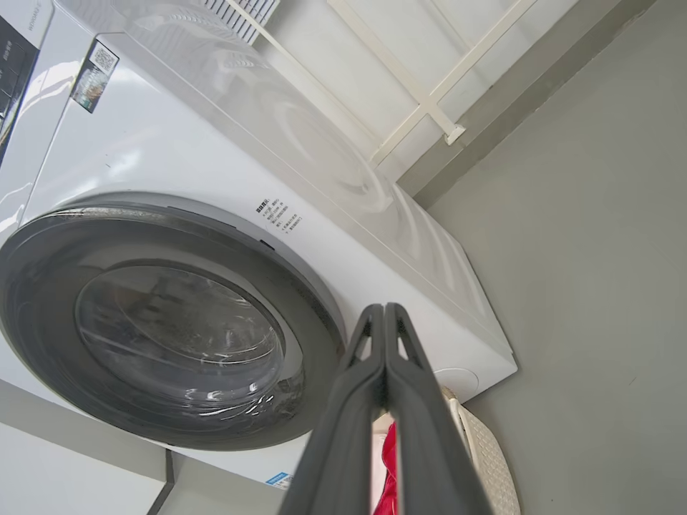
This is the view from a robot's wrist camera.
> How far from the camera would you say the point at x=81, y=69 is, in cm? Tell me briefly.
In this image, the depth of the point at x=81, y=69 is roughly 37.5 cm.
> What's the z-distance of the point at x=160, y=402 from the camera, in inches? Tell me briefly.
The range from the camera to the point at x=160, y=402 is 24.6 in.
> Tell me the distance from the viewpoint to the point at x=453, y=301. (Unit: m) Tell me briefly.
From the viewpoint of this photo, the point at x=453, y=301 is 0.555 m away.
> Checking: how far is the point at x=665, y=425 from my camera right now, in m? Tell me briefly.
The distance between the lens and the point at x=665, y=425 is 0.375 m.
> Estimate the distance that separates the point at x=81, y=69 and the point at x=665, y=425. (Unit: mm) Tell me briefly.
Straight-line distance, the point at x=81, y=69 to the point at x=665, y=425: 764 mm.
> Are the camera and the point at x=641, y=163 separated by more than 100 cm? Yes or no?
No
